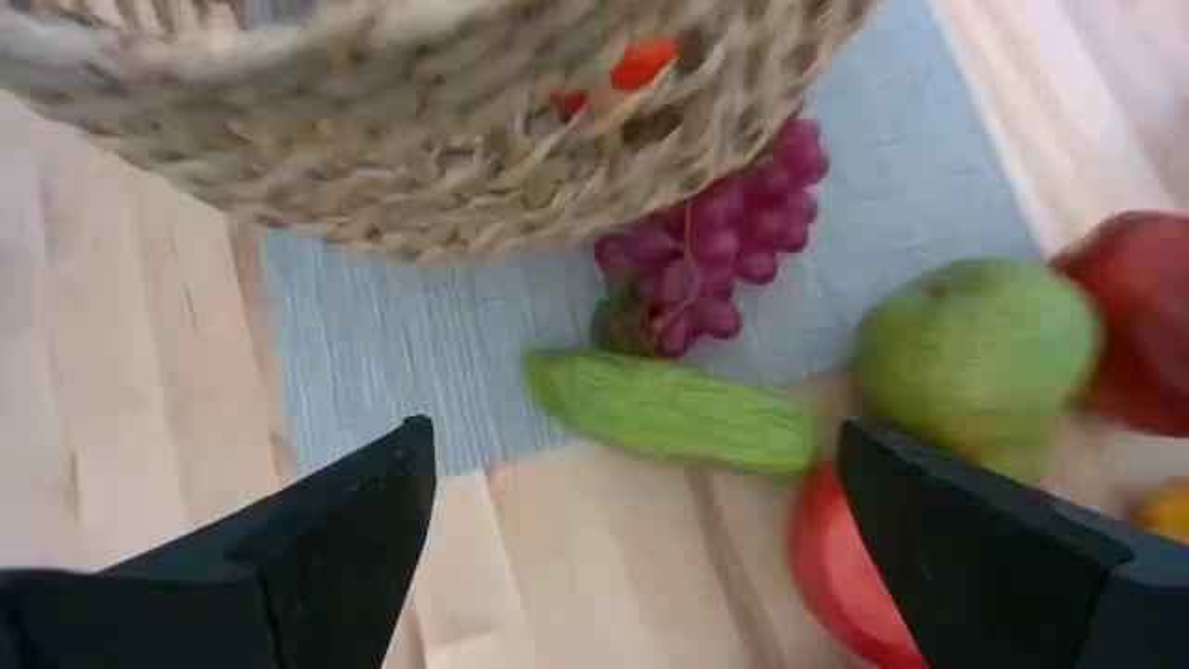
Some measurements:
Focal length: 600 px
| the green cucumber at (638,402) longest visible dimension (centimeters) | 11.7 |
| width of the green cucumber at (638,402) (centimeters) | 3.6 |
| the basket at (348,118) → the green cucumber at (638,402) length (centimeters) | 14.9 |
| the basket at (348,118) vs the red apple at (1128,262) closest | basket |
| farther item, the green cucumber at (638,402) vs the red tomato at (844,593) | green cucumber |
